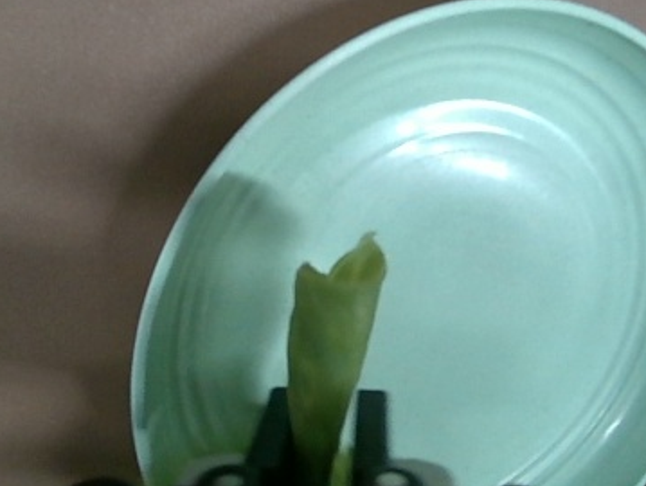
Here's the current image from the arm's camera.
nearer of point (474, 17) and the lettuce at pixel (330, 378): the lettuce at pixel (330, 378)
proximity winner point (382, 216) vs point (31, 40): point (31, 40)
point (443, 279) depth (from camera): 21 cm
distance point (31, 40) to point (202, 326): 8 cm
